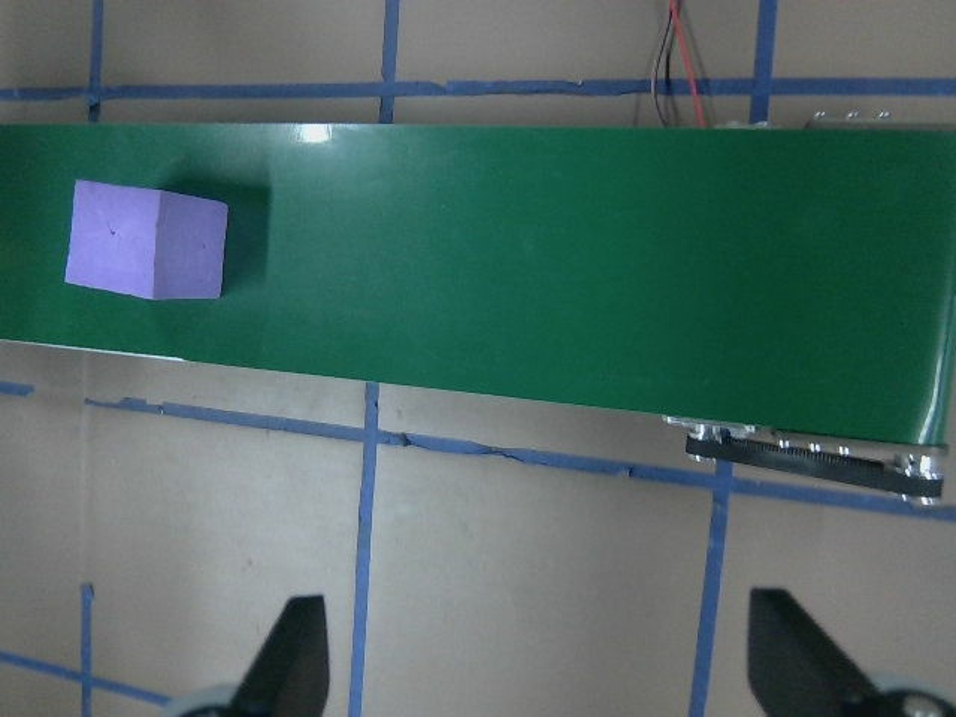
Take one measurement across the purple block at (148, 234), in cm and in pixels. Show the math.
True size ~ 5.9 cm
Opposite edges: (140, 296), (154, 190)
Size in the image = sqrt((154 - 140)**2 + (296 - 190)**2) = 107 px
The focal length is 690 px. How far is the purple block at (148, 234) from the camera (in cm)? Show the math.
Distance from the camera = focal length * true size / size in the image = 690 * 5.9 / 107 = 38.0 cm
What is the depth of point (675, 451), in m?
0.442
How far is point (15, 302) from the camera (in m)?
0.476
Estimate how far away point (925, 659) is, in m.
0.413
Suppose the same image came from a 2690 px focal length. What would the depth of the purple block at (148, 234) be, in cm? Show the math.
Distance from the camera = focal length * true size / size in the image = 2690 * 5.9 / 107 = 148.3 cm
